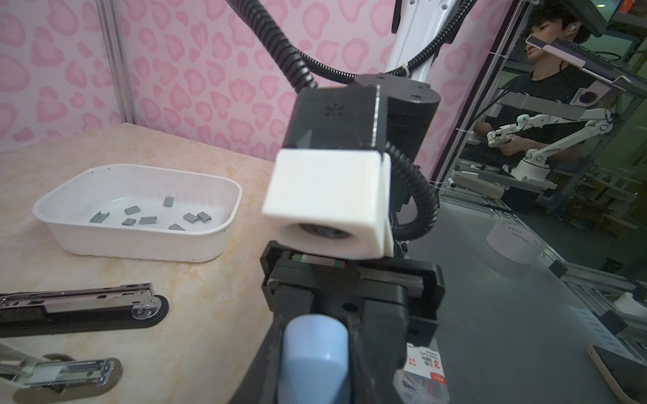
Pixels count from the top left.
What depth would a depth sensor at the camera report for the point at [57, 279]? Maybe 28.2 cm.
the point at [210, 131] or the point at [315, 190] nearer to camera Pretty sure it's the point at [315, 190].
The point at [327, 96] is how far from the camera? 7.0 cm or so.
